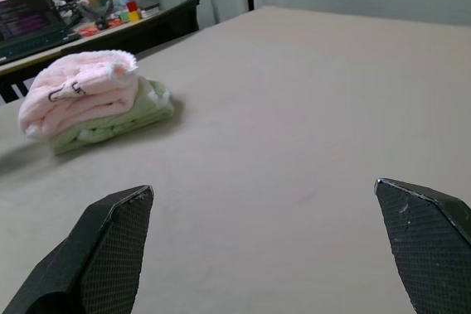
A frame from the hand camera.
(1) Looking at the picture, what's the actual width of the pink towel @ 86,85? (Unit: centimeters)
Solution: Close to 15.8 cm.
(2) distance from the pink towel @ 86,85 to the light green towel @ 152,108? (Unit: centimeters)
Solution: Best guess: 9.0 cm.
